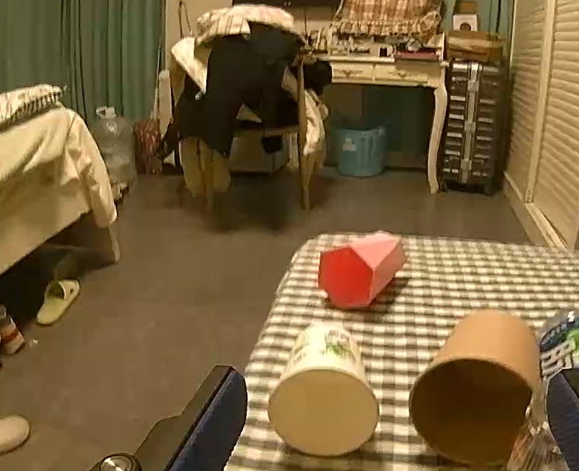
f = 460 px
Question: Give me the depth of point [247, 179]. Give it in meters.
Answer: About 2.610 m.

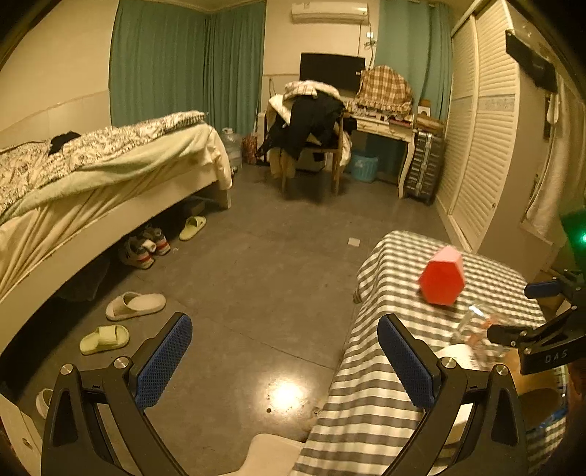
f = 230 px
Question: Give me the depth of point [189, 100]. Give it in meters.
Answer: About 2.446 m.

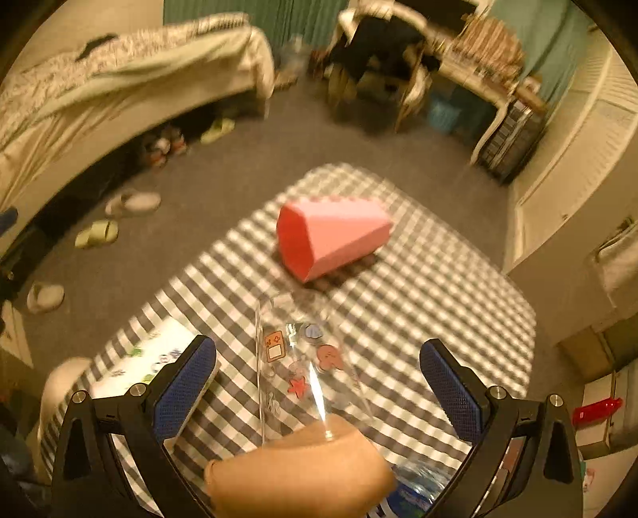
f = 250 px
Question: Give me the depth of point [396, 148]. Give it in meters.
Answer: About 1.384 m.

